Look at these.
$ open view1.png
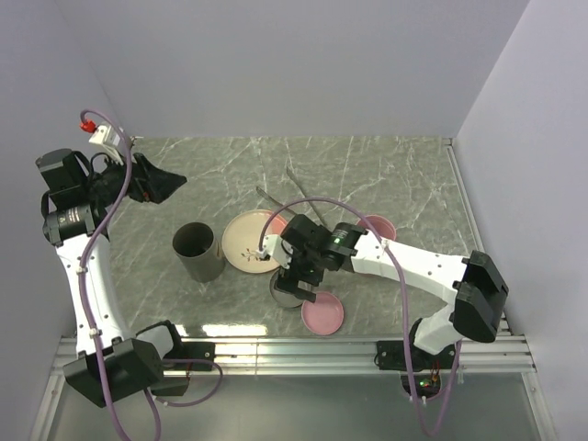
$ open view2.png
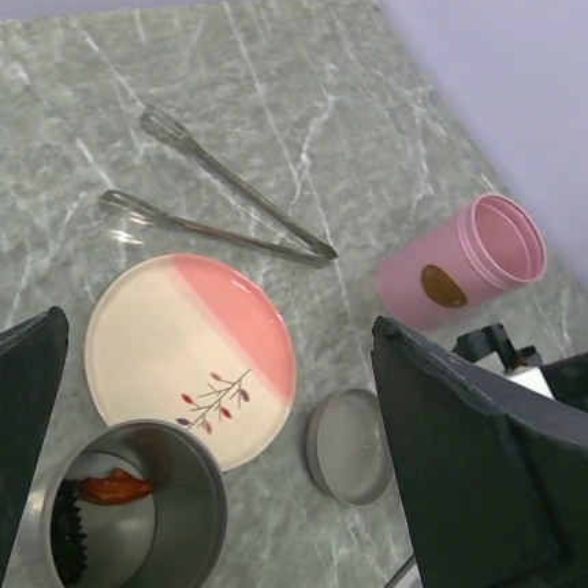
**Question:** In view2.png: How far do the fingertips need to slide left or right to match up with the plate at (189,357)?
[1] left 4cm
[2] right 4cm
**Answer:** [1]

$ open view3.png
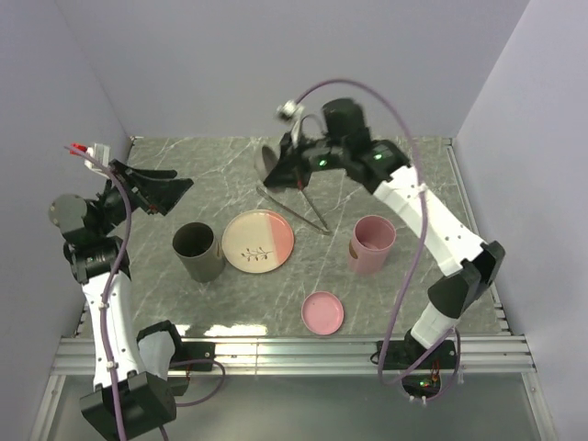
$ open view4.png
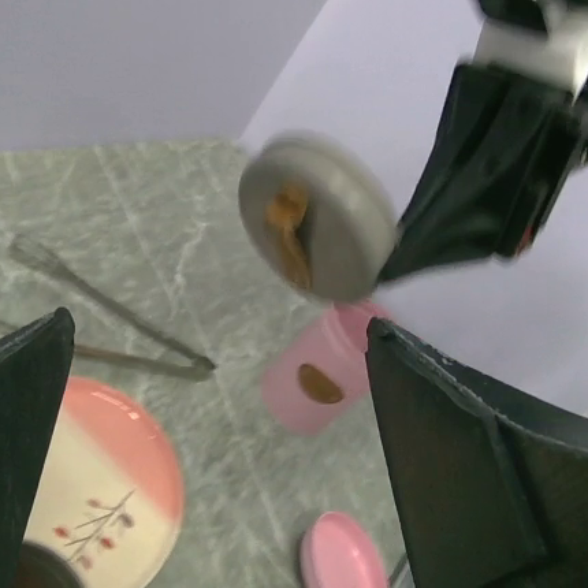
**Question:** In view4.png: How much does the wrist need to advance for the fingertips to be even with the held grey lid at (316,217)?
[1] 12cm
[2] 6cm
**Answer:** [1]

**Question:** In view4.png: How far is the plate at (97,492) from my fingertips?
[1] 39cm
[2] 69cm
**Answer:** [1]

